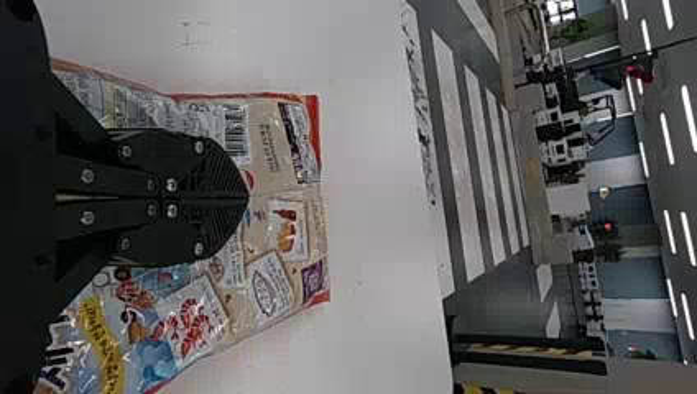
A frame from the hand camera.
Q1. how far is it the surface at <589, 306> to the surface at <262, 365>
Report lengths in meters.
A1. 15.140 meters.

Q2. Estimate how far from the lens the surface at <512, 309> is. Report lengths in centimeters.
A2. 412.2 centimeters.

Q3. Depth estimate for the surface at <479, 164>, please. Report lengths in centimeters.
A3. 381.5 centimeters.

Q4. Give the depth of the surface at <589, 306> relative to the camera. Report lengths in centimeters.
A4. 1236.5 centimeters.

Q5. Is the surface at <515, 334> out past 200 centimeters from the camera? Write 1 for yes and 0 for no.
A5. 1

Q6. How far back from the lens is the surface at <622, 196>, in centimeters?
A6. 1207.3 centimeters.

